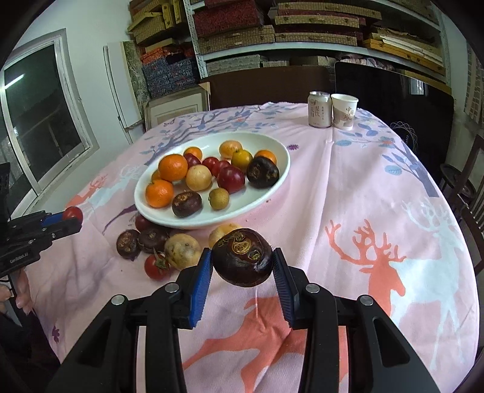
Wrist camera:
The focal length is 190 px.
the dark purple fruit located at (241, 257) est. width:
3.6 centimeters
camera-nearest of the drink can located at (320, 105) and the dark purple fruit located at (241, 257):
The dark purple fruit
closest between the paper cup located at (345, 104) and the white oval plate located at (242, 199):
The white oval plate
